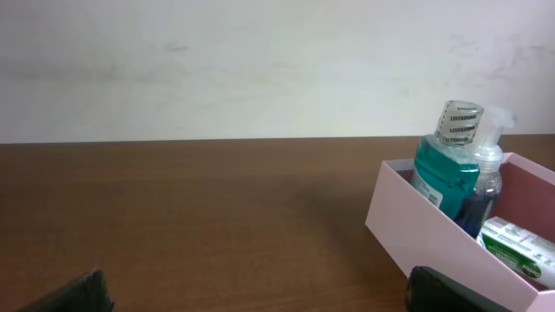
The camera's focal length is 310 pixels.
Please estimate how far the box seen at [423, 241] lies ahead of the gripper tips along its pointing axis. In centimeters, please. Return JSON.
Answer: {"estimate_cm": 17.3}
Align with the box: left or right? Return JSON.
Answer: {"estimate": "right"}
